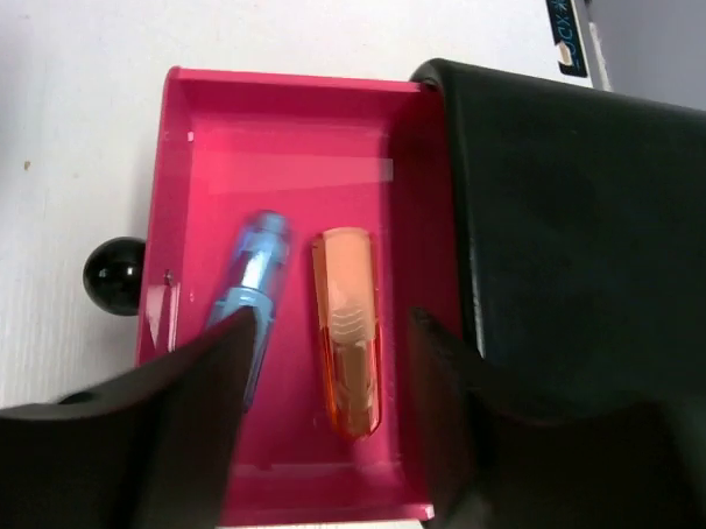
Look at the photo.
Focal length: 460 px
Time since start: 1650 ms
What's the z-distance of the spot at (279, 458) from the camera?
17.9 centimetres
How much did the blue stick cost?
Can't tell from a photo.
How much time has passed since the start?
1650 ms have passed since the start.
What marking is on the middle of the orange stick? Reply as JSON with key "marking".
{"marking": "curved ridges"}
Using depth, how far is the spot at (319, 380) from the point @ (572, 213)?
12.1 centimetres
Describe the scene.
An open pink drawer or tray holds an orange marker-like stick and a blue one, with a black casing beside it. A shiny black knob sits on its left side, over a white surface. Dark, blurry gripper fingers reach in from the bottom of the view.
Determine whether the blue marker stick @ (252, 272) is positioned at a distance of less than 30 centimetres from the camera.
yes
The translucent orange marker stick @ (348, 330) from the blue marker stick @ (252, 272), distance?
4.4 centimetres
